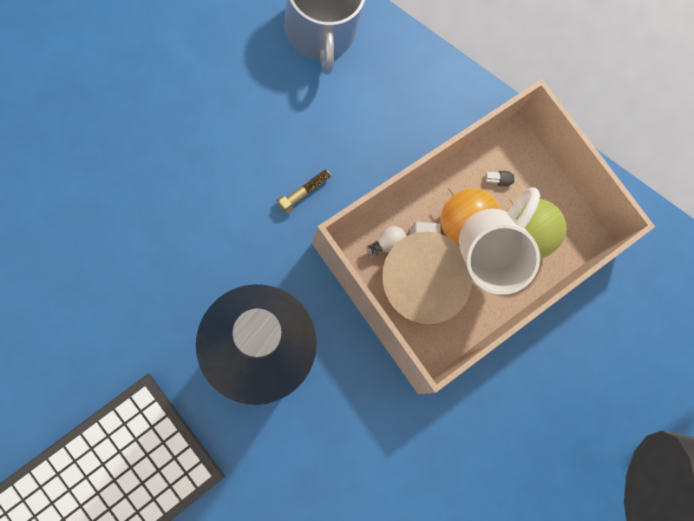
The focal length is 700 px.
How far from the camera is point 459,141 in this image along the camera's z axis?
75.6 centimetres

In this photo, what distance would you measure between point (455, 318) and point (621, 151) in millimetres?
838

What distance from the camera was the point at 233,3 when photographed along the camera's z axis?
819 mm

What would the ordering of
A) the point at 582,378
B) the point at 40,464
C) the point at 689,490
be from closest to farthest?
the point at 689,490
the point at 40,464
the point at 582,378

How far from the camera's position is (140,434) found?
0.698 metres

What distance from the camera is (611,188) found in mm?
766

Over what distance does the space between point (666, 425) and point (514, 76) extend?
861 millimetres

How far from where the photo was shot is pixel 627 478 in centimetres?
61.8

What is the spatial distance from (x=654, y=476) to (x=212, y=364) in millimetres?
373

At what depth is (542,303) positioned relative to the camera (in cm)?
72.4

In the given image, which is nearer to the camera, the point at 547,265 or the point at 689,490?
the point at 689,490

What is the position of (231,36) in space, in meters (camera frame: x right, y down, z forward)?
(-0.134, -0.259, 0.811)

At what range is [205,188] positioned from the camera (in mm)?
771

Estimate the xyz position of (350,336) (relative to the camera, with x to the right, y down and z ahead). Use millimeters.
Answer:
(3, 82, 758)

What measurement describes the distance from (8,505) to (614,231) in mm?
697

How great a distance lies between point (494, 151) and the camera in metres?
0.821
